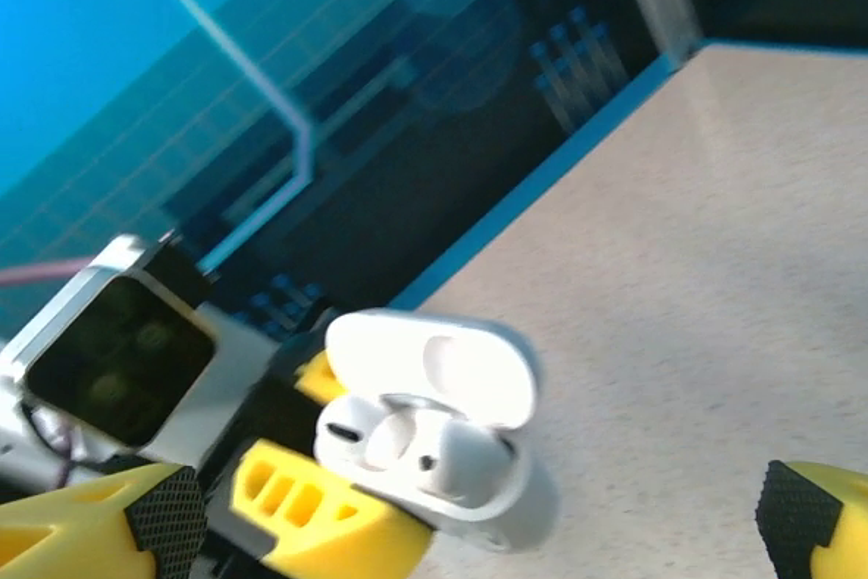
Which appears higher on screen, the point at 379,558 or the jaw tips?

The jaw tips are higher in the shot.

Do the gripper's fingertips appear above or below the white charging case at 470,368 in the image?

In the image, the gripper's fingertips are below the white charging case at 470,368.

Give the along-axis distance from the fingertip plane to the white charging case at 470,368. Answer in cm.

Something like 3.3 cm.

